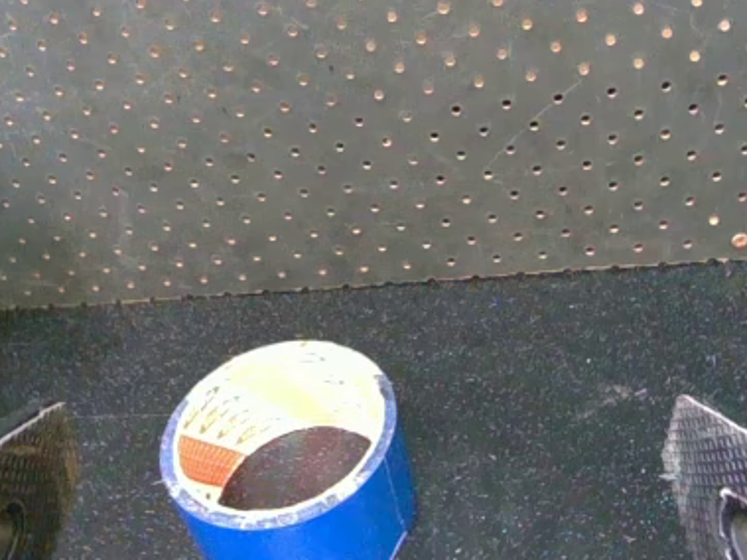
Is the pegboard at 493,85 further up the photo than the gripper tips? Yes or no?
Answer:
Yes
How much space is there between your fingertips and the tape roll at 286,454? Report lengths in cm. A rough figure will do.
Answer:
21
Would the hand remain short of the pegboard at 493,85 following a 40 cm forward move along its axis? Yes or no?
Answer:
No
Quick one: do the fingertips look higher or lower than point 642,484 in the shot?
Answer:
Higher
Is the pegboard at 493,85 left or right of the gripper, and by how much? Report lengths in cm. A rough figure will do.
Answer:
6 to the right
